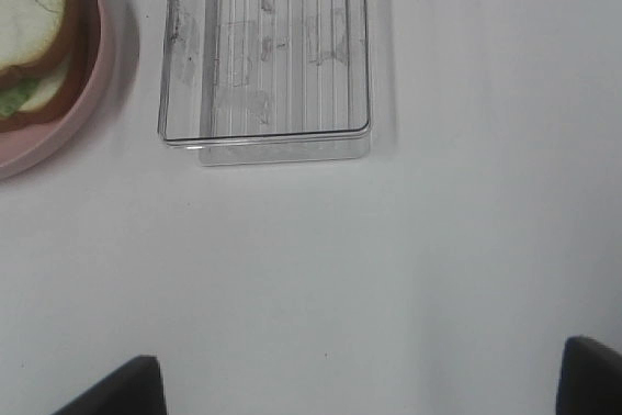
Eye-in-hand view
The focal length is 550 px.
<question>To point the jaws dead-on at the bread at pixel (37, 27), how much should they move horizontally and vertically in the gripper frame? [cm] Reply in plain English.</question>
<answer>Move 21.6 centimeters left and 7.5 centimeters up.</answer>
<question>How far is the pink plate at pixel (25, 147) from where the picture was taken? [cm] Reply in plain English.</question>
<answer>Looks like 39.5 centimeters.</answer>
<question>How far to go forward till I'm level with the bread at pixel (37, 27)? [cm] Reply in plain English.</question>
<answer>Approximately 32.7 centimeters.</answer>
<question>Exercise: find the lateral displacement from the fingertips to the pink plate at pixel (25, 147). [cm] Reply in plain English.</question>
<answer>Around 22.5 centimeters left.</answer>
